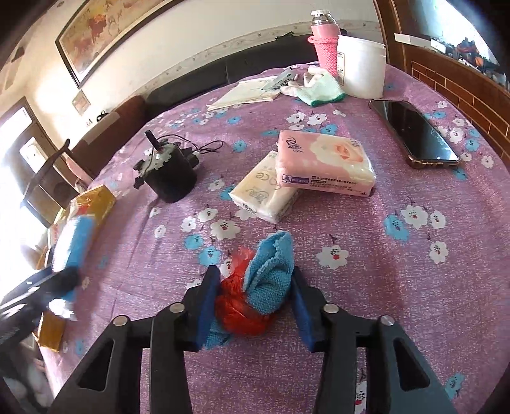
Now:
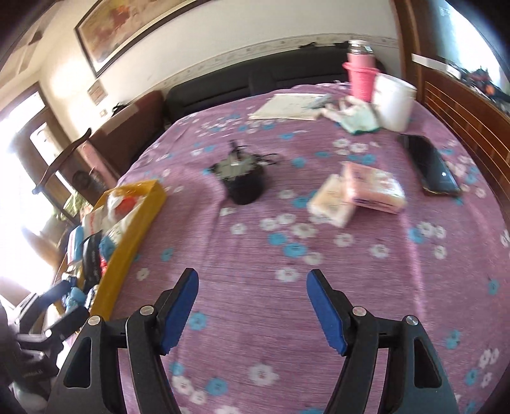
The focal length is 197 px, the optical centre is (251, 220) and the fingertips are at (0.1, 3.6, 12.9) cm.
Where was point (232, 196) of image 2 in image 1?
[158, 194]
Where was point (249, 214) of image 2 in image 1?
[173, 213]
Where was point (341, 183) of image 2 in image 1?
[275, 161]
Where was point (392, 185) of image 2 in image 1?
[354, 154]
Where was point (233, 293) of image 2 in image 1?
[142, 307]
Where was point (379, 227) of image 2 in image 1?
[336, 219]
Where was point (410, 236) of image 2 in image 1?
[386, 229]
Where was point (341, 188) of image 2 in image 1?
[274, 166]
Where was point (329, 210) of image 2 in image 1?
[255, 198]
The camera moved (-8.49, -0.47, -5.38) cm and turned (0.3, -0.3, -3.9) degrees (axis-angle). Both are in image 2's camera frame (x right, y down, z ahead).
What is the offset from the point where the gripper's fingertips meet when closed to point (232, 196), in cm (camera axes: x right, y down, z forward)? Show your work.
In image 1: (158, 194)
Lens distortion: too large to triangulate
Estimated depth ≈ 27.7 cm
Right of the camera = (x - centre x) * depth / focal length = (232 - 251) * 27.7 / 197 = -2.7 cm
Down from the camera = (y - centre y) * depth / focal length = (196 - 220) * 27.7 / 197 = -3.4 cm
From the fingertips = (right, down, depth) - fingertips = (-2.7, -3.4, 27.7) - (0.1, 3.6, 12.9) = (-2.8, -7.0, 14.8) cm
Would closing now pinch that exact spot? no
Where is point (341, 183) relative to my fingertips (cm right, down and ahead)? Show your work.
In image 1: (275, 161)
Lens distortion: too large to triangulate
Estimated depth ≈ 22.6 cm
Right of the camera ≈ 11.3 cm
Down from the camera ≈ -4.6 cm
From the fingertips = (right, down, depth) - fingertips = (11.3, -4.6, 22.6) - (0.1, 3.6, 12.9) = (11.2, -8.2, 9.7) cm
Would closing now pinch that exact spot? no
